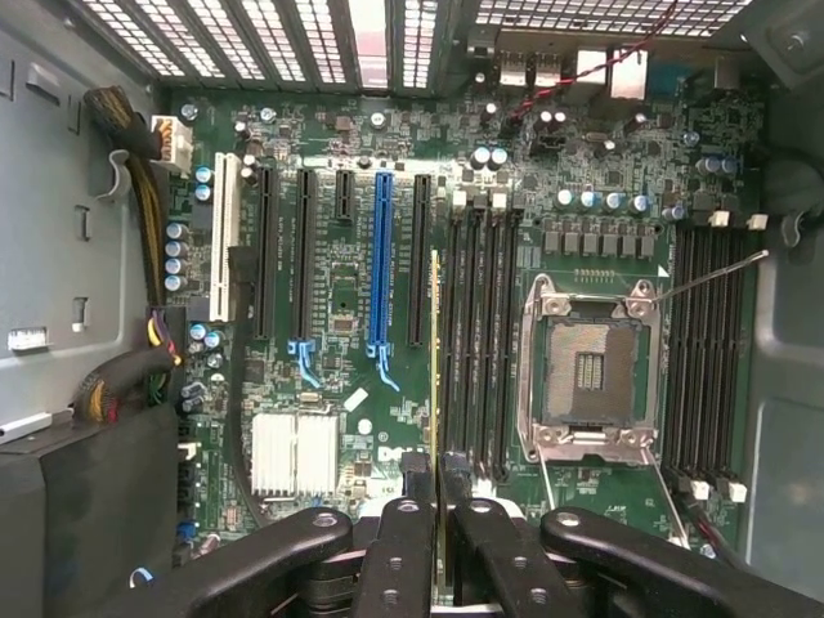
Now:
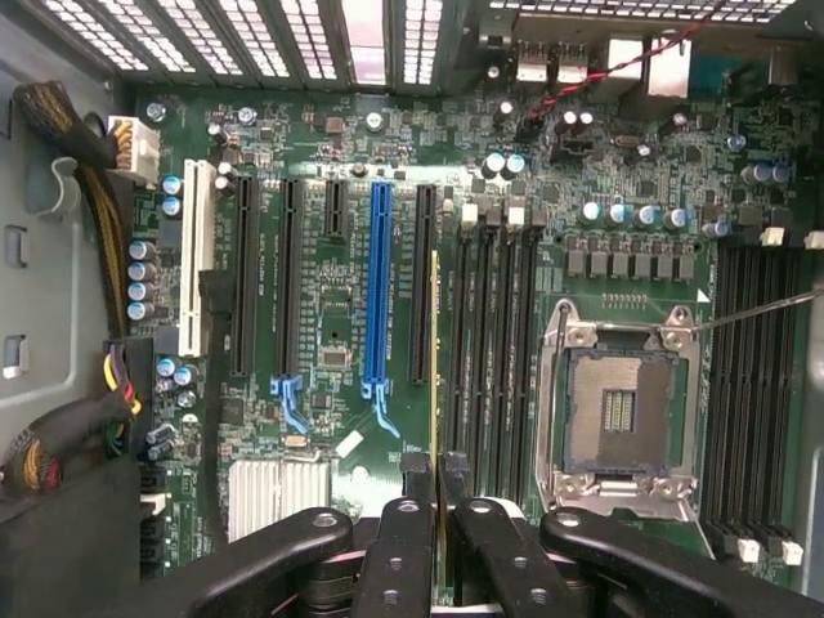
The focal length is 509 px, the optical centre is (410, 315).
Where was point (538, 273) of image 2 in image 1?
[520, 251]
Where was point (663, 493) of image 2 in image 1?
[628, 442]
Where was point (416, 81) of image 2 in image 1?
[414, 85]
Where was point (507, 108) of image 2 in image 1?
[492, 109]
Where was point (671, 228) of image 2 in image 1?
[635, 212]
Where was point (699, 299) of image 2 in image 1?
[660, 274]
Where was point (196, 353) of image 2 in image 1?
[224, 318]
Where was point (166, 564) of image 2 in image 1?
[196, 505]
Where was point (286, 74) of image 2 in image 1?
[302, 79]
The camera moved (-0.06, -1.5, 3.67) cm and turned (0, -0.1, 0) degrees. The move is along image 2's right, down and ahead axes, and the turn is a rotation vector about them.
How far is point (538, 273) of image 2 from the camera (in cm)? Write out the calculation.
Same point in image 1: (520, 251)
Lens distortion: small
Without the rotation = (520, 251) rotated by (0, 0.1, 0) degrees = (521, 251)
Shift in y = 251 - 273 = -22 px
Pixels from centre = 251 - 315 = -64 px
Depth = (focal length * move down - pixels from centre * move ahead) / shift = (509 * (-1.5) - (-64) * 3.67) / (-22) = (-763.5 - (-234.88)) / (-22) = -528.62 / (-22) = 24.0 cm
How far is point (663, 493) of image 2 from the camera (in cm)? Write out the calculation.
Same point in image 1: (628, 442)
Lens distortion: small
Without the rotation = (628, 442) rotated by (0, 0.1, 0) degrees = (629, 442)
Shift in y = 442 - 493 = -51 px
Pixels from centre = 442 - 315 = 127 px
Depth = (focal length * move down - pixels from centre * move ahead) / shift = (509 * (-1.5) - 127 * 3.67) / (-51) = (-763.5 - 466.09) / (-51) = -1229.59 / (-51) = 24.1 cm
